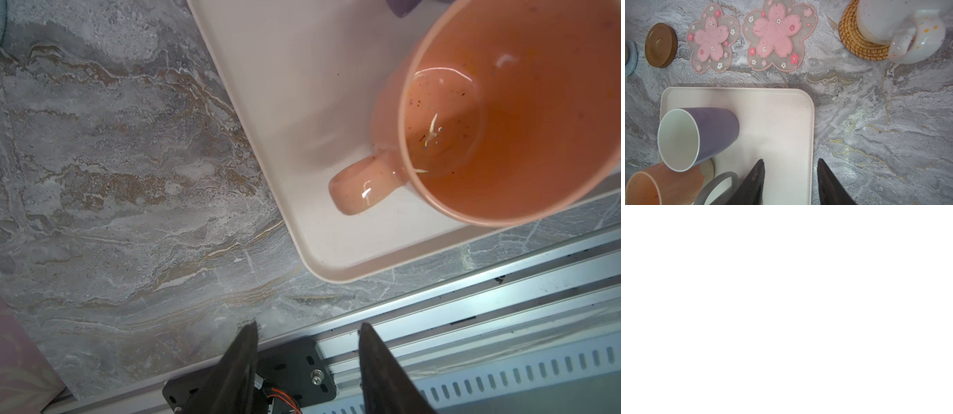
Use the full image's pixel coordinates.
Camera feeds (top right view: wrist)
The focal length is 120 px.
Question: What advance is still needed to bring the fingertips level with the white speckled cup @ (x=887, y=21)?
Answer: approximately 3.1 in

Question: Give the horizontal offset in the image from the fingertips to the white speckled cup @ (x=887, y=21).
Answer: right by 4.1 in

